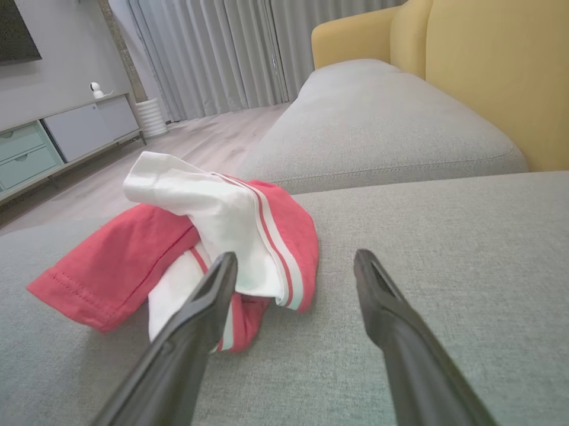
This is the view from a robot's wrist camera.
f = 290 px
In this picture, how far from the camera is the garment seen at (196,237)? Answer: about 0.6 feet
